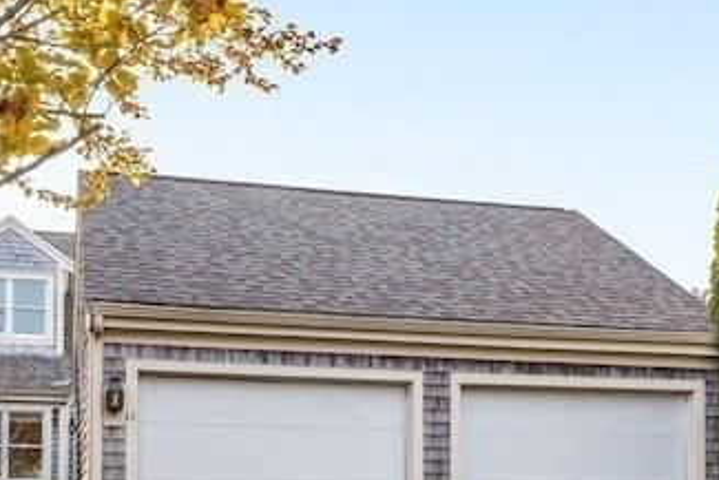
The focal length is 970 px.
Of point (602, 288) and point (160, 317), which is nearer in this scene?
point (160, 317)

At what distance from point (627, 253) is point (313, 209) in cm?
402

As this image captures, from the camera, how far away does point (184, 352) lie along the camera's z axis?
8701 mm

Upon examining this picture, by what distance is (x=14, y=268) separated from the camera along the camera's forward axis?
18.0 meters

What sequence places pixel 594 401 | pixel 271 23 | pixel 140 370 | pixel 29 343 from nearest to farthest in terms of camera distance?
1. pixel 271 23
2. pixel 140 370
3. pixel 594 401
4. pixel 29 343

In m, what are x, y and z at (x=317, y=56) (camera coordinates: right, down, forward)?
(-0.18, -0.76, 4.13)

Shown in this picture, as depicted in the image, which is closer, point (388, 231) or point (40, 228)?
point (388, 231)

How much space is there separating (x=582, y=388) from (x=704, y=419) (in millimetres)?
1439

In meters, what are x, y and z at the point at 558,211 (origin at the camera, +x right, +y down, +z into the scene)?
(2.75, -0.38, 13.77)

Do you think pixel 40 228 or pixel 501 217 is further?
pixel 40 228

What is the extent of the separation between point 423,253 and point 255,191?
2.39m

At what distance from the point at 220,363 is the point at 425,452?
2.20 metres

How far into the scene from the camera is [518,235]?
12533 mm

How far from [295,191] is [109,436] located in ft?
16.6

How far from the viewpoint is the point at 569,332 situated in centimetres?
981

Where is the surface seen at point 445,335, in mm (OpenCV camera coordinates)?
(837, 936, 9492)

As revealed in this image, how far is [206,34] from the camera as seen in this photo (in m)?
3.45

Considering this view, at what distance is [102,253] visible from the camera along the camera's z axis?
952cm

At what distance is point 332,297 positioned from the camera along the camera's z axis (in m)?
9.63

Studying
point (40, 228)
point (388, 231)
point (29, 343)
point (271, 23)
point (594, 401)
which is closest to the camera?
point (271, 23)

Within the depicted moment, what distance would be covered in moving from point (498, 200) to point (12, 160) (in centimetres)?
1072

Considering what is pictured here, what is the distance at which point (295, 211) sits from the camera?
39.0ft

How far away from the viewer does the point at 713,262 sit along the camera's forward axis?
11.0 meters
